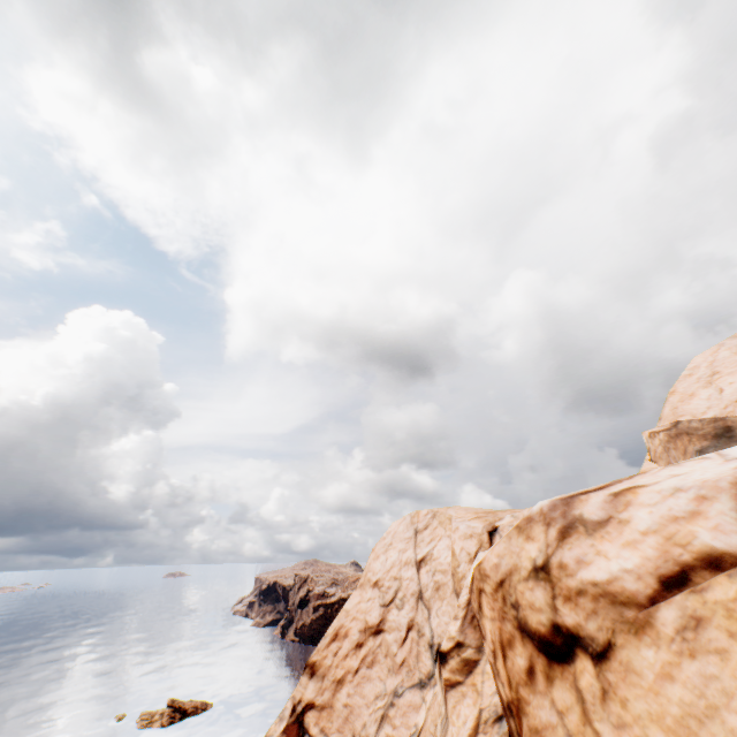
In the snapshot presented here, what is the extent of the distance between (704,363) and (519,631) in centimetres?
3211

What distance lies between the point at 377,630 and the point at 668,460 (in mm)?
34380

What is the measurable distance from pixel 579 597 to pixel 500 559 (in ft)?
9.94

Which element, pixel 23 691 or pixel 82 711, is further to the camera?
pixel 23 691

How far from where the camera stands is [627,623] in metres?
9.16

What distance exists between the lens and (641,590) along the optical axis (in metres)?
9.38

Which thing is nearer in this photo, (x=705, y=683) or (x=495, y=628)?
(x=705, y=683)

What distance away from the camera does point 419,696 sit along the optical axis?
1298 inches

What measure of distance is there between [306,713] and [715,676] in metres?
47.3

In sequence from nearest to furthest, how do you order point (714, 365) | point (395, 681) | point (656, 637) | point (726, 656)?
point (726, 656)
point (656, 637)
point (714, 365)
point (395, 681)

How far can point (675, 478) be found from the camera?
1036 cm

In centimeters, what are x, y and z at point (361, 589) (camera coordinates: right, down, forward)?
(-97, 2865, 4788)

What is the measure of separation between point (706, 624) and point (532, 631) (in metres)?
5.03

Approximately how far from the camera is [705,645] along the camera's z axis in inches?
303

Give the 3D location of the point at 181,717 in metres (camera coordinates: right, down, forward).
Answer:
(-27.93, 52.16, 55.00)

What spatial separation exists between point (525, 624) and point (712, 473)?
7027mm

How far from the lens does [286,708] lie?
40.6 meters

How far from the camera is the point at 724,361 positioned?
2988cm

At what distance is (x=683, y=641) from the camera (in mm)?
8047

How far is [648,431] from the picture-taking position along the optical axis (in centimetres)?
2934

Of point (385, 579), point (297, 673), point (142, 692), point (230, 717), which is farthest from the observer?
point (297, 673)

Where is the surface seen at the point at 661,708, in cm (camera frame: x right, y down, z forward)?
(639, 742, 803)

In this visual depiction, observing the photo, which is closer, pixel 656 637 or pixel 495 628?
pixel 656 637
